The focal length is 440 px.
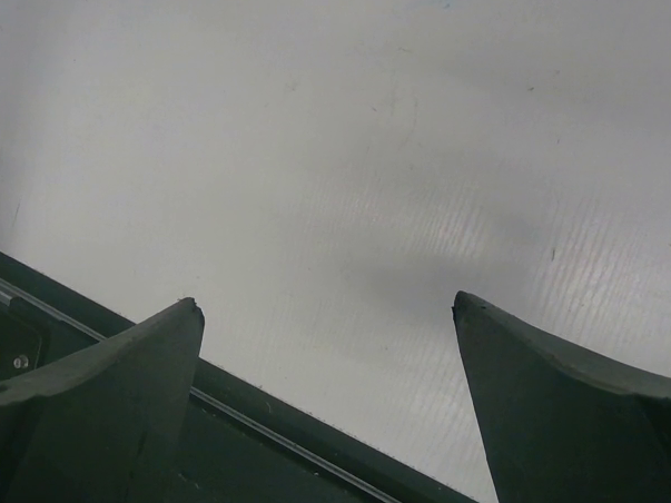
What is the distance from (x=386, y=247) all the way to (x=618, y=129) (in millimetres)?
154

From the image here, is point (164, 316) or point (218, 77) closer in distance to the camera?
point (164, 316)

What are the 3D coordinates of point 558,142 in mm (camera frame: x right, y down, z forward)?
(134, -65, 261)

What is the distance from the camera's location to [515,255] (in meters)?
0.27

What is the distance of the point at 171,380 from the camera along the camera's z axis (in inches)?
4.72

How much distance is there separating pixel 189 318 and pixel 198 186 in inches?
9.51

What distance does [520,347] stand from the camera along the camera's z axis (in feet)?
0.32

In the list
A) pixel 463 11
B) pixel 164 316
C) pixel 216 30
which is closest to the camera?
pixel 164 316

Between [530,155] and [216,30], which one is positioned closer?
[530,155]

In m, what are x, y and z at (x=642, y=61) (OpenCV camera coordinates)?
(0.174, -0.108, 0.245)

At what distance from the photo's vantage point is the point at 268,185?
0.33m

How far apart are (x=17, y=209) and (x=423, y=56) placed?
0.42 metres

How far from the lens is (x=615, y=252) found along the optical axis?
9.93 inches

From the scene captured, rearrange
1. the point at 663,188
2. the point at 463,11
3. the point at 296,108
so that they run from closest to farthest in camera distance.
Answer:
1. the point at 663,188
2. the point at 463,11
3. the point at 296,108

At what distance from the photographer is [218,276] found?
350 millimetres

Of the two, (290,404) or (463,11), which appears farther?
(290,404)

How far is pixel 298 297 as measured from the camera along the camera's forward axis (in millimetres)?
325

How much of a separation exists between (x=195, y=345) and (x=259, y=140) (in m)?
0.23

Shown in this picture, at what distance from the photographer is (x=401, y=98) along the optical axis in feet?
0.97

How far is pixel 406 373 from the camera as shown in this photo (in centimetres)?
29.8

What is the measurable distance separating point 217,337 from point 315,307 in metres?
0.09

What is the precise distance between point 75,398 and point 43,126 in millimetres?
444

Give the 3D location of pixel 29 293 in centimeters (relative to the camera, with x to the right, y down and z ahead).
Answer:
(-31.1, 4.2, 43.4)
